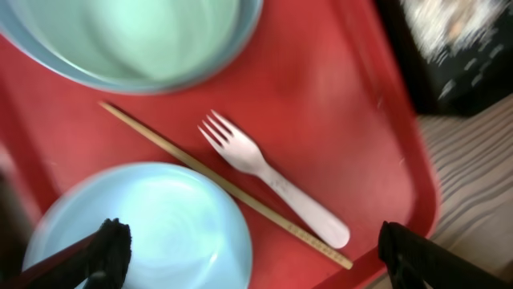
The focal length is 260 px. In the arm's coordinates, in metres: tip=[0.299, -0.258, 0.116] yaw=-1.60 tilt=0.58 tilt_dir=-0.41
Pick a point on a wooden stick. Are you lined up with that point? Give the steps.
Wooden stick: pixel (228, 191)
Where the gripper would land: (224, 201)
Gap right in the image ≈ 0.005 m
Gap up in the image ≈ 0.006 m
Image right, in the arm's axes = (cos(yaw), sin(yaw)) = (cos(-1.60), sin(-1.60)) = (-0.029, -1.000)
Image up, in the arm's axes = (-sin(yaw), cos(yaw)) = (1.000, -0.029)
Move = gap right * image right + gap up * image up = 0.005 * (-0.029, -1.000) + 0.006 * (1.000, -0.029) = (0.006, -0.005) m
Goal = tip + move = (0.299, -0.258) + (0.006, -0.005) = (0.305, -0.263) m
Distance to move = sqrt(0.006^2 + (-0.005)^2) = 0.008 m
Lined up (within 0.02 m)? 0.008 < 0.02, so yes
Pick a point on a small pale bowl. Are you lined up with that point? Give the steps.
Small pale bowl: pixel (153, 229)
Where the gripper would land: (224, 201)
Gap right in the image ≈ -0.050 m
Gap up in the image ≈ -0.020 m
Image right, in the arm's axes = (cos(yaw), sin(yaw)) = (cos(-1.60), sin(-1.60)) = (-0.029, -1.000)
Image up, in the arm's axes = (-sin(yaw), cos(yaw)) = (1.000, -0.029)
Move = gap right * image right + gap up * image up = -0.050 * (-0.029, -1.000) + (-0.020) * (1.000, -0.029) = (-0.019, 0.051) m
Goal = tip + move = (0.299, -0.258) + (-0.019, 0.051) = (0.280, -0.207) m
Distance to move = sqrt((-0.019)^2 + 0.051^2) = 0.054 m
Lined up (within 0.02 m)? 0.054 >= 0.02, so no
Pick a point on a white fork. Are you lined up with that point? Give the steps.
White fork: pixel (272, 181)
Where the gripper would land: (224, 201)
Gap right in the image ≈ 0.040 m
Gap up in the image ≈ 0.014 m
Image right, in the arm's axes = (cos(yaw), sin(yaw)) = (cos(-1.60), sin(-1.60)) = (-0.029, -1.000)
Image up, in the arm's axes = (-sin(yaw), cos(yaw)) = (1.000, -0.029)
Move = gap right * image right + gap up * image up = 0.040 * (-0.029, -1.000) + 0.014 * (1.000, -0.029) = (0.013, -0.040) m
Goal = tip + move = (0.299, -0.258) + (0.013, -0.040) = (0.312, -0.298) m
Distance to move = sqrt(0.013^2 + (-0.040)^2) = 0.042 m
Lined up (within 0.02 m)? 0.042 >= 0.02, so no
